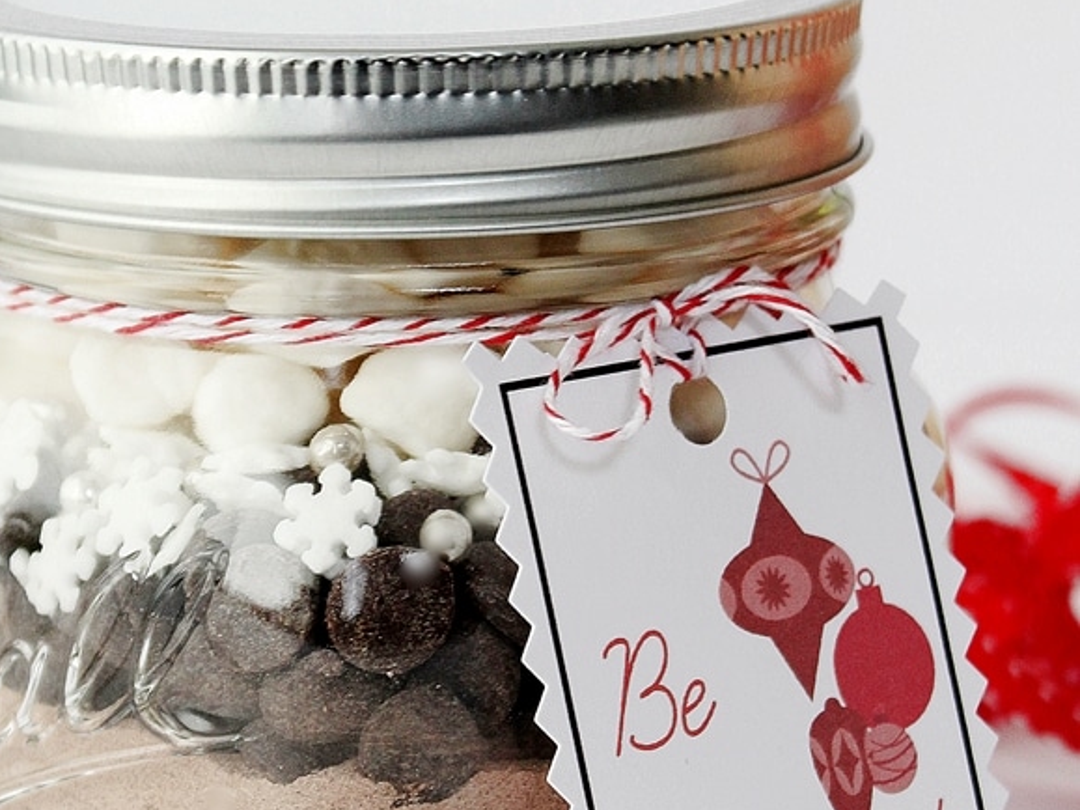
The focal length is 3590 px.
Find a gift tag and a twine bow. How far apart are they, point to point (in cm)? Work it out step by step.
Gift tag: pixel (758, 702), depth ≈ 33.5 cm
Twine bow: pixel (687, 335), depth ≈ 33.7 cm
Offset in the image plane ≈ 3.5 cm
Depth offset = 33.7 − 33.5 = 0.2 cm
Total distance = √(offset in the image plane² + depth offset²) = √(3.5² + 0.2²) = 3.5 cm
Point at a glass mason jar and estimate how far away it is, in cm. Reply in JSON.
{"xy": [288, 460], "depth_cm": 32.9}
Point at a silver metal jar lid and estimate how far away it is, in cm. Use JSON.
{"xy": [390, 83], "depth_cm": 32.3}
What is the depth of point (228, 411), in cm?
33.1
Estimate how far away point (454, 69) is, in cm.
32.3
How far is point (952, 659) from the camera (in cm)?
34.8
